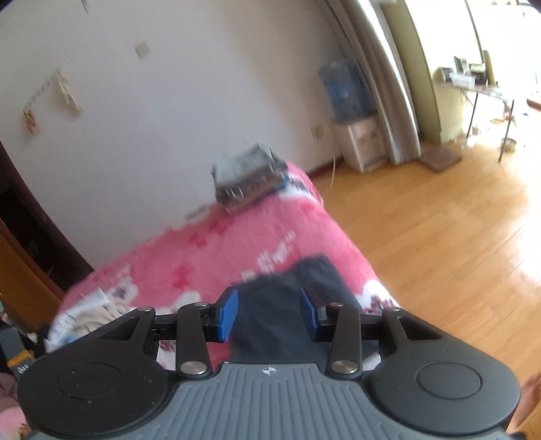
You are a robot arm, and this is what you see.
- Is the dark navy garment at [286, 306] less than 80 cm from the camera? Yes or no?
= Yes
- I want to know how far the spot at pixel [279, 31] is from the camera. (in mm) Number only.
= 1342
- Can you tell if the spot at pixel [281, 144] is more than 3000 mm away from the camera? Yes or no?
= No
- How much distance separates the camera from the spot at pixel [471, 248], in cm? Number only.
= 86.4
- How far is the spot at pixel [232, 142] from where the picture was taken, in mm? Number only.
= 1679
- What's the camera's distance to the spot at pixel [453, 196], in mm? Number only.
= 1134
